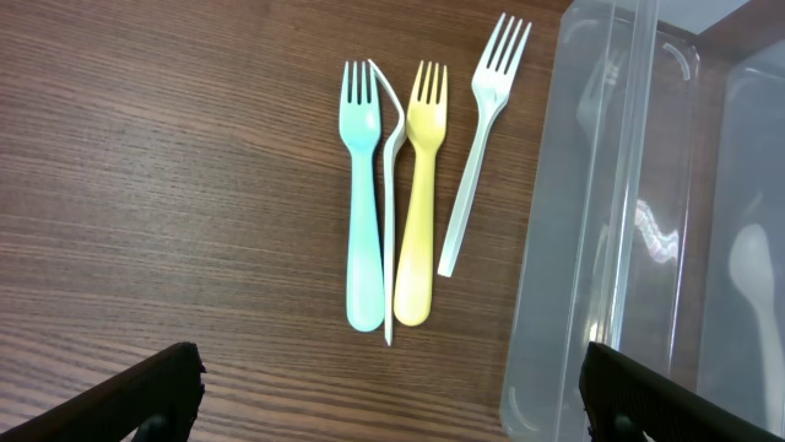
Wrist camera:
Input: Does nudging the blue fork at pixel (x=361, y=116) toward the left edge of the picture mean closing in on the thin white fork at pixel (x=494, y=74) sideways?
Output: No.
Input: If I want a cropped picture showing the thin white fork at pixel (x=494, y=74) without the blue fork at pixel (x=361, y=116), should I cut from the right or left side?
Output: Left.
